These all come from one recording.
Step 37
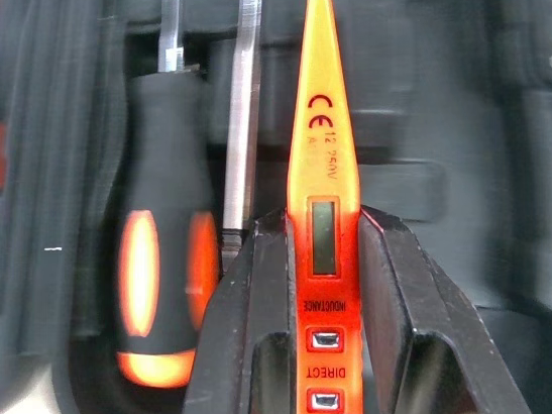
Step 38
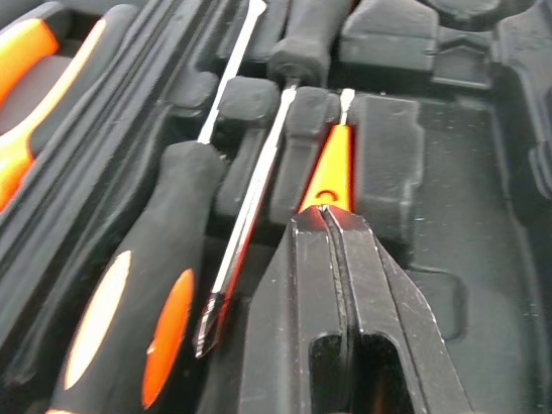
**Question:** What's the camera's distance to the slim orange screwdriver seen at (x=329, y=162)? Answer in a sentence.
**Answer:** I'd say 0.112 m.

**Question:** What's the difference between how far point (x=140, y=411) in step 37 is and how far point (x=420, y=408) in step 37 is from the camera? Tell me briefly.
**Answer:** Around 0.035 m deeper.

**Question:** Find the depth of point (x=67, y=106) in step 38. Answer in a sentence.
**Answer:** It's about 0.122 m away.

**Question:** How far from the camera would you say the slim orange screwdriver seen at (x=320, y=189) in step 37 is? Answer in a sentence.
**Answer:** That's 0.093 m.

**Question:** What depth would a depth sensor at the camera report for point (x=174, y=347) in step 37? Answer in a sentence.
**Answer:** The camera is 0.096 m from point (x=174, y=347) in step 37.

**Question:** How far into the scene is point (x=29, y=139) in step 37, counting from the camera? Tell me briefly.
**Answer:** Approximately 0.099 m.

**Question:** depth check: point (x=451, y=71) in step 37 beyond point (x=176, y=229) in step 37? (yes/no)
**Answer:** Yes.

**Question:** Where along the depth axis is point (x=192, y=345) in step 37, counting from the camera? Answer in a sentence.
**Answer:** The camera is 0.097 m from point (x=192, y=345) in step 37.

